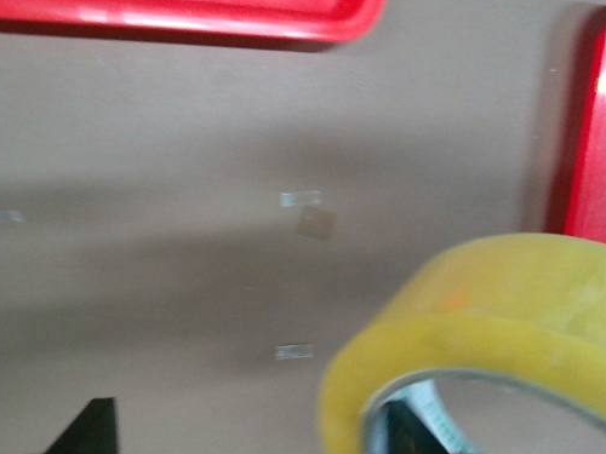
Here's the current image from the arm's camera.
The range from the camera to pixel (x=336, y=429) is 0.151 metres.
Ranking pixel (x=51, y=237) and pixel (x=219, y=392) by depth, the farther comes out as pixel (x=219, y=392).
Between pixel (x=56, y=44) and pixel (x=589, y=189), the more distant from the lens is pixel (x=589, y=189).
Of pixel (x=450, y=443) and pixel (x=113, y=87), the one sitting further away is pixel (x=113, y=87).
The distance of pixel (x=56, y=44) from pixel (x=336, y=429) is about 0.282 metres.
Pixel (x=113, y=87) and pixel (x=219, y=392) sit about 0.248 metres from each other.
